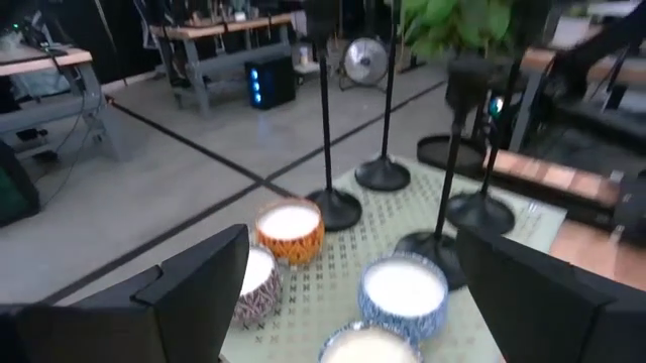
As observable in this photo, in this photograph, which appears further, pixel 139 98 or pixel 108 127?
pixel 139 98

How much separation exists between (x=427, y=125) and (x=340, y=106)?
1.068 metres

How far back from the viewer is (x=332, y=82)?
14.889 feet

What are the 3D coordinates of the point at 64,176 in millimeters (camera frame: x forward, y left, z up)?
(2706, 2188, 64)

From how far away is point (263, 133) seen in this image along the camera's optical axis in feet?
10.746

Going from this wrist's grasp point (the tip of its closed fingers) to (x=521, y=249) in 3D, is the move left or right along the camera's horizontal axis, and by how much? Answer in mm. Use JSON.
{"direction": "right", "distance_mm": 41}

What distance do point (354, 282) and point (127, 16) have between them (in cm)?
520.9

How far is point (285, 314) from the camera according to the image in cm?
26.5

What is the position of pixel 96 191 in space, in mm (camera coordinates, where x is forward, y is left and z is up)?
(2505, 1773, -51)

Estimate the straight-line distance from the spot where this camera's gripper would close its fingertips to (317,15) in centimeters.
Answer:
19.3

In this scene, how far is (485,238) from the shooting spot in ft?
0.301

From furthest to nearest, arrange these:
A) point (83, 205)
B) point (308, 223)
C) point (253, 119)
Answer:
point (253, 119) → point (83, 205) → point (308, 223)

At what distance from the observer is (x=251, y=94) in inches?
150.11

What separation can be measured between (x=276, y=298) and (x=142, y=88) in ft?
17.947

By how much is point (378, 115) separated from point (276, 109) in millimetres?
1216

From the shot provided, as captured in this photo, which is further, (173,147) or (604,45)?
(173,147)

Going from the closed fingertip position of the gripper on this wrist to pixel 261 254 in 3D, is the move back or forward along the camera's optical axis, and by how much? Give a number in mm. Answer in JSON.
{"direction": "forward", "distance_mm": 159}

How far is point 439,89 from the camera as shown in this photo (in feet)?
13.479

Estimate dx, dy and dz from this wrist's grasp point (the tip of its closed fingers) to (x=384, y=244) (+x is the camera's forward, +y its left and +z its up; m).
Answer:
(0.212, -0.048, -0.040)

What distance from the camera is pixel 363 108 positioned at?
3674 millimetres

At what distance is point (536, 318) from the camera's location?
0.238ft

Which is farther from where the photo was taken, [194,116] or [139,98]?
[139,98]

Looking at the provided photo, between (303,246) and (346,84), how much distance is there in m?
4.457

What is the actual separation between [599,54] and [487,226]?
43.4 centimetres

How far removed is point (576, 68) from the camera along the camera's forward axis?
56.4cm

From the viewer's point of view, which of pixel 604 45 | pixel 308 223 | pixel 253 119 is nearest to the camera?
pixel 308 223

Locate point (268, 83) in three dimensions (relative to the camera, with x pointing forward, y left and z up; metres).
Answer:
(3.761, 0.650, 1.169)
